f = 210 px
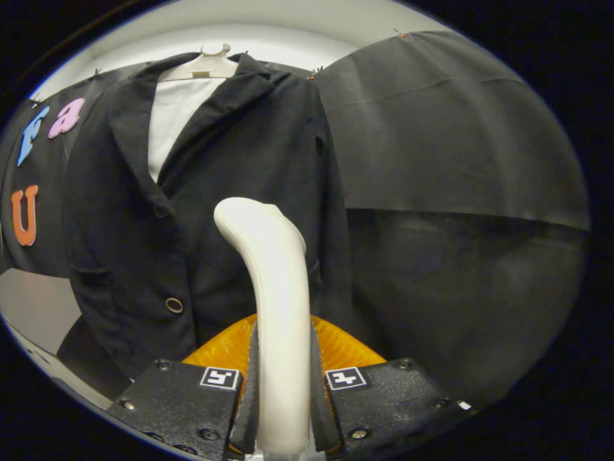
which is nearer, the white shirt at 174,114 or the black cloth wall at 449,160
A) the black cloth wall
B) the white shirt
B
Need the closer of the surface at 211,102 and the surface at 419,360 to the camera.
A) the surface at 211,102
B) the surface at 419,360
A
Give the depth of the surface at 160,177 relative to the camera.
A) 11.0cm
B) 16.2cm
B
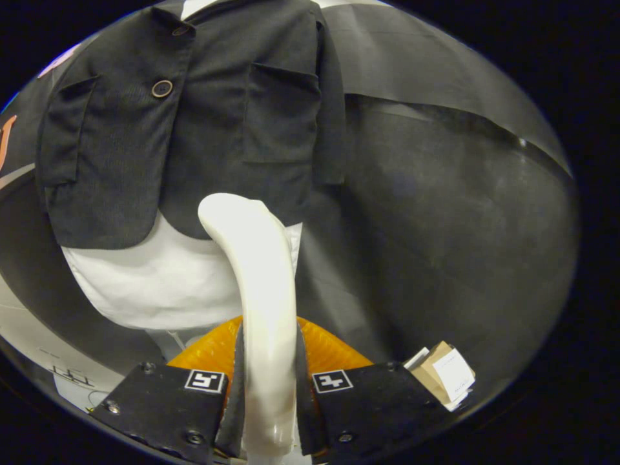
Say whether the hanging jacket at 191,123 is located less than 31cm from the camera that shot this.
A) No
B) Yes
B
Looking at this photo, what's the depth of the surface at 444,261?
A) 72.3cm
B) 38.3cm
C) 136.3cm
B
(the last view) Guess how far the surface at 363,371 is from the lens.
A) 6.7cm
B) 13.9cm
A
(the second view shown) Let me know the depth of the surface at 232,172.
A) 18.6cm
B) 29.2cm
A
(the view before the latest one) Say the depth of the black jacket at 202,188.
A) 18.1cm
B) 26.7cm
A
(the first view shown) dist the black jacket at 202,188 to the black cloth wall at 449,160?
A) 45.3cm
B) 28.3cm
A
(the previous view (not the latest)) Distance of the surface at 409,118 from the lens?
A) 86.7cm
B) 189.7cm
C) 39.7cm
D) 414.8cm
C
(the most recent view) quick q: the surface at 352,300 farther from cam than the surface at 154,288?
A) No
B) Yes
B
